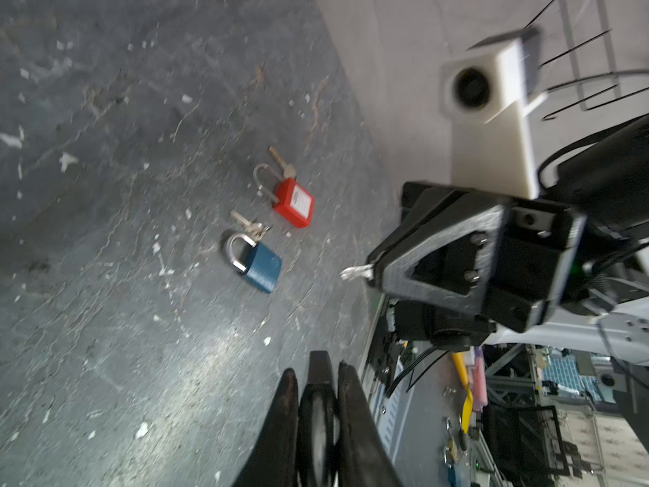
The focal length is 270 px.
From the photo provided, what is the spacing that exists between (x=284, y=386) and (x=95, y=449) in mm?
161

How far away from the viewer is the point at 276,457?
6.0cm

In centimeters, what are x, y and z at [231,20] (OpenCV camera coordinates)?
(-10.8, -24.2, 30.3)

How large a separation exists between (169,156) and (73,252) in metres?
0.096

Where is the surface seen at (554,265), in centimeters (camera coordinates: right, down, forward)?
(12.2, 1.1, 14.7)

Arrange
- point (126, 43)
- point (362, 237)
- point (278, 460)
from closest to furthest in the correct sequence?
point (278, 460) < point (126, 43) < point (362, 237)

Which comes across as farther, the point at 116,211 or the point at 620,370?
the point at 620,370

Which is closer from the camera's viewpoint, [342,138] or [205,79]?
[205,79]

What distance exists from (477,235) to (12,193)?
0.259 meters

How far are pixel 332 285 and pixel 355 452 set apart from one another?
31.3 centimetres

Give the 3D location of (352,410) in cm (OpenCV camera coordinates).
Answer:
(0.7, 4.1, 7.4)

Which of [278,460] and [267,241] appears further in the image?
[267,241]

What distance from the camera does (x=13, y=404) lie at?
13.9 cm

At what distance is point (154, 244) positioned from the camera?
7.98 inches

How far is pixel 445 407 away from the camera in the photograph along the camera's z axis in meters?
0.623

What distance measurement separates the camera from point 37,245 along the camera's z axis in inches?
6.03

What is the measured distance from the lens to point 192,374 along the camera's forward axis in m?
0.210

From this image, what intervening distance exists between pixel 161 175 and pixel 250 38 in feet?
0.716

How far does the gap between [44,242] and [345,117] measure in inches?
17.77

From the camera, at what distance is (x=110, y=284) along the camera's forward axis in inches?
6.99

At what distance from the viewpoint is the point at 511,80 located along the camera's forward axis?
0.432 ft

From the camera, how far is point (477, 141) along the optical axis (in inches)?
6.35

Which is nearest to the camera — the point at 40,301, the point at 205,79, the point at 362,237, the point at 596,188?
the point at 40,301
